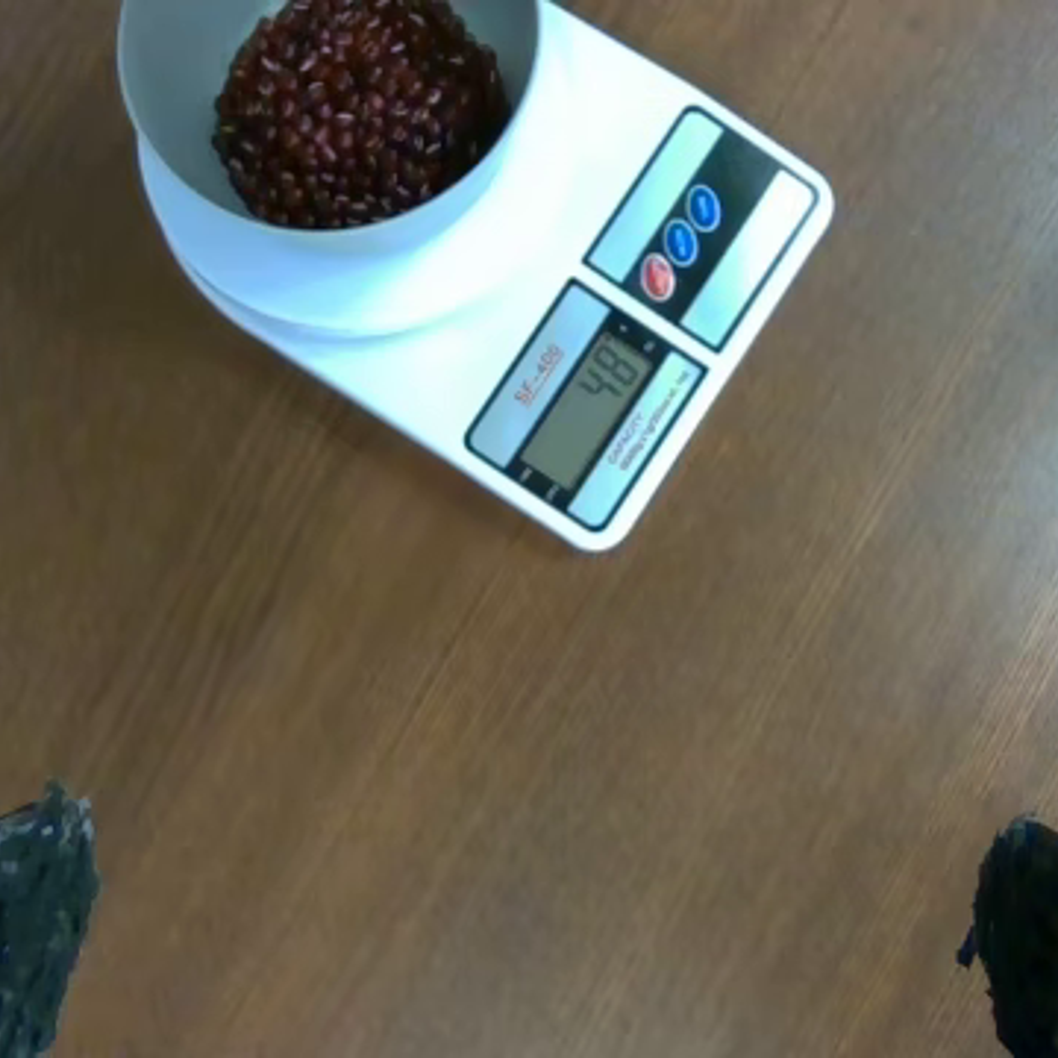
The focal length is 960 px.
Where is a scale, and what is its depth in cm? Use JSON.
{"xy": [539, 339], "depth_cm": 31.9}
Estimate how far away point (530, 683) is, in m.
0.328
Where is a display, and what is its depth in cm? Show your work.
Location: (580, 424)
Edge pixels: (544, 475), (630, 345)
Size in the image = sqrt((630 - 544)**2 + (475 - 345)**2) = 156 px
Real size ~ 5.2 cm
Distance = focal length * real size / size in the image = 960 * 5.2 / 156 = 32.0 cm
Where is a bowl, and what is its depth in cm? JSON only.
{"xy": [192, 54], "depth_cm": 29.0}
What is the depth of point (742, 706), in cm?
32.5
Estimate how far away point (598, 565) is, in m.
0.332
